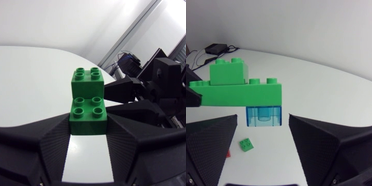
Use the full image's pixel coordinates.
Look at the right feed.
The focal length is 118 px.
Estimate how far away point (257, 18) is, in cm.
63.7
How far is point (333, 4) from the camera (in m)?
0.354
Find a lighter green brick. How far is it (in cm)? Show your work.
Location: (228, 71)
Endpoints: (228, 61), (229, 85)
Span in the image = √((229 - 228)² + (85 - 61)²) = 24 px
Physical span ≈ 2.0 cm
Distance = focal length · physical span / span in the image = 118 · 2.0 / 24 = 9.8 cm
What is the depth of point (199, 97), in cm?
9.6
